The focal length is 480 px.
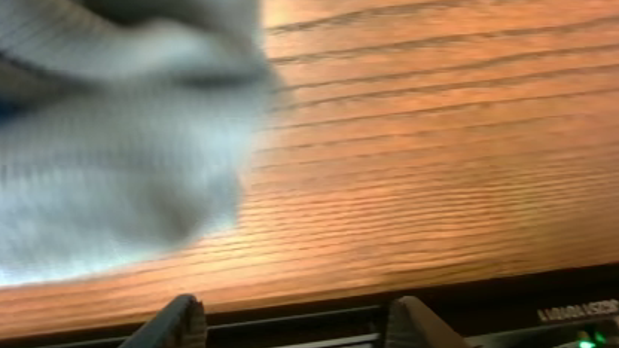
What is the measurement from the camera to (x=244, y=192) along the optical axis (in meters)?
0.161

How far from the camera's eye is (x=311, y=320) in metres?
0.241

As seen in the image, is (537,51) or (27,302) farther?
(27,302)

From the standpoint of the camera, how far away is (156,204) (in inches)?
5.94

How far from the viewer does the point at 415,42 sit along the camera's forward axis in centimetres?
12.5

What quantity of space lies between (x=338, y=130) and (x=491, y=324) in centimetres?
14.3

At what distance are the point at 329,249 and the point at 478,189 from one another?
0.063 m

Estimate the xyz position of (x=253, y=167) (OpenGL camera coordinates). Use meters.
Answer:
(-0.018, 0.002, -0.152)

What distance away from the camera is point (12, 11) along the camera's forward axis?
0.090 metres

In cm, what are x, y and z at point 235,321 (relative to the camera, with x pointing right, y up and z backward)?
(-3.5, -7.0, -23.3)

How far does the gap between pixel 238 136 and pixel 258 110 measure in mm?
11

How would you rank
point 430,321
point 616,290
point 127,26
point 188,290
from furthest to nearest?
1. point 616,290
2. point 188,290
3. point 127,26
4. point 430,321

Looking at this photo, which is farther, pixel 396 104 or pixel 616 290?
pixel 616 290

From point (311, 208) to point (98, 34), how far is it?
3.88 inches

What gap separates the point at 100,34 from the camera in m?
0.099

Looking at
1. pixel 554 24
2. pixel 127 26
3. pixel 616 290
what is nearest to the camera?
pixel 127 26

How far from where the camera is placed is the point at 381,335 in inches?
9.92

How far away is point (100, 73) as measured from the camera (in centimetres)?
10.8

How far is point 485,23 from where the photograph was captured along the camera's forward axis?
0.124 metres

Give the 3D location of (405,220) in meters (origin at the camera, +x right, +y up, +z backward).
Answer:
(0.038, -0.018, -0.194)

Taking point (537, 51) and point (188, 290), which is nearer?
point (537, 51)
